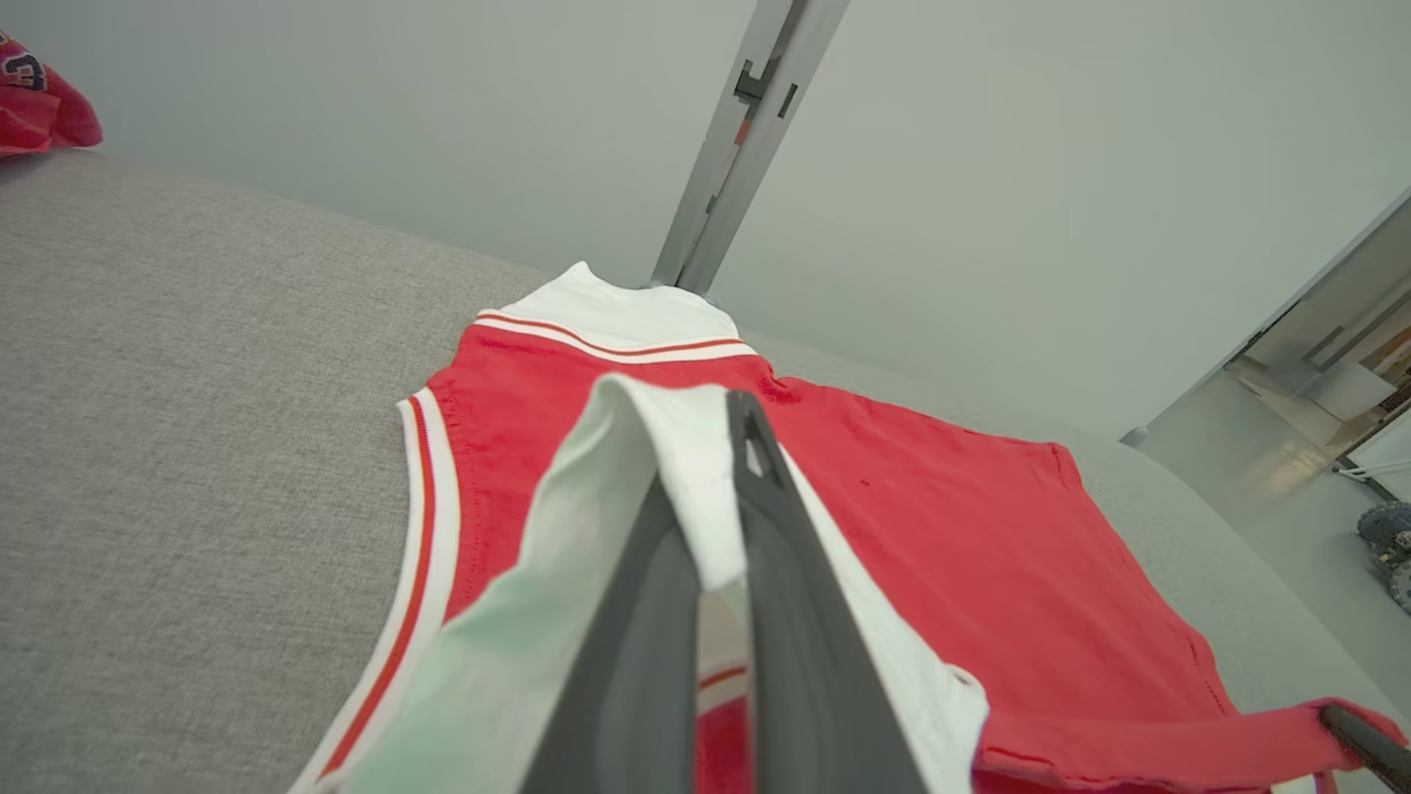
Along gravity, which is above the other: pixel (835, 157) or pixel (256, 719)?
Of pixel (835, 157) and pixel (256, 719), pixel (835, 157) is higher.
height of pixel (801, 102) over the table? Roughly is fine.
Relative to the table, the height of pixel (801, 102) is 10 centimetres.
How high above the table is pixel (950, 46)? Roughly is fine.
Measured up from the table, pixel (950, 46) is at 20 centimetres.
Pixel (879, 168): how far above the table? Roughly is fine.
Measured up from the table, pixel (879, 168) is at 7 centimetres.
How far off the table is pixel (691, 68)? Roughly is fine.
Measured up from the table, pixel (691, 68) is at 9 centimetres.
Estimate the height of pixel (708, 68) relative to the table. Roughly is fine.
Pixel (708, 68) is 10 centimetres above the table.
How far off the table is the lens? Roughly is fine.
The lens's height over the table is 17 centimetres.
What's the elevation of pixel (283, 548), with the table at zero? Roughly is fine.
Relative to the table, the height of pixel (283, 548) is 0 centimetres.
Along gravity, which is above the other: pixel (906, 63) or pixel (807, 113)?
The one that's higher is pixel (906, 63).
